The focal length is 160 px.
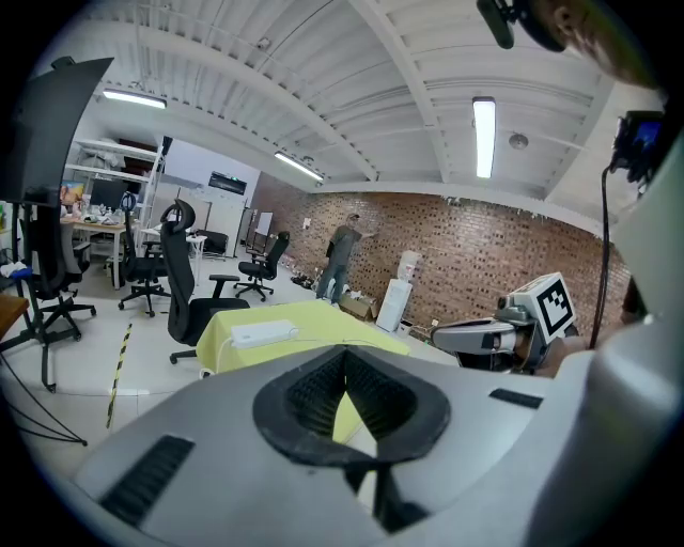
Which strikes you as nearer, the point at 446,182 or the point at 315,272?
the point at 446,182

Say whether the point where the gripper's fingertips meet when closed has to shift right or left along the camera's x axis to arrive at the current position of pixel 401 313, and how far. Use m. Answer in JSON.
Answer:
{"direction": "right", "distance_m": 0.956}

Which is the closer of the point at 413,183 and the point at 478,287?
the point at 478,287

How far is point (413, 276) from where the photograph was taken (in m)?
2.62

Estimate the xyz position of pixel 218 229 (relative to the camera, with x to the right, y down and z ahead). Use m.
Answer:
(-3.344, -0.993, 3.644)

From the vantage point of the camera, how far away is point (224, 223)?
12.214 ft

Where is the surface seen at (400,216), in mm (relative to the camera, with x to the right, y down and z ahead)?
(1068, -934, 2854)

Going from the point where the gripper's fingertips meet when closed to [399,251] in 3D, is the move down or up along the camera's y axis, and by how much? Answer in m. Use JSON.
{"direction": "up", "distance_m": 0.316}

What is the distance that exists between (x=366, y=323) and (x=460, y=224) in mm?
2226

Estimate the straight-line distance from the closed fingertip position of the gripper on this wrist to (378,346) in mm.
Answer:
613

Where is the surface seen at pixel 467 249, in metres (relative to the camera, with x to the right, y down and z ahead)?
(1.915, -0.256, 2.118)

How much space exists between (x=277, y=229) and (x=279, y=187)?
188.2 centimetres

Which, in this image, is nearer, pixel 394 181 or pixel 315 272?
pixel 394 181

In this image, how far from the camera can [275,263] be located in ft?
8.10

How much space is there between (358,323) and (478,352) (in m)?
0.71

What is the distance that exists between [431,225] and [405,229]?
0.46 m

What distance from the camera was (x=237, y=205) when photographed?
3.81 meters

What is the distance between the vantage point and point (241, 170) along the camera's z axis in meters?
5.84

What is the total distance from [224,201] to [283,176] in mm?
1719

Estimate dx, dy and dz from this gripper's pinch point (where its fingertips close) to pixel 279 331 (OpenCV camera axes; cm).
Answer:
(-22.6, 17.2, 39.9)

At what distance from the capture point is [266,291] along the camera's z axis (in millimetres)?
2694

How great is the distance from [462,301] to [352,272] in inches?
83.16

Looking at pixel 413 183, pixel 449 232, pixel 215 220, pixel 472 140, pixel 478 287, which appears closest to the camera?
pixel 472 140

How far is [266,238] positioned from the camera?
5.42 m

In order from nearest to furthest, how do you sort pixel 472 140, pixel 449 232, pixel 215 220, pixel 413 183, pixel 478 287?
pixel 472 140
pixel 478 287
pixel 449 232
pixel 413 183
pixel 215 220

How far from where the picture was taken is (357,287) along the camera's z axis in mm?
3274

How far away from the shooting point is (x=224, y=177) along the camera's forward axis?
5.54 m
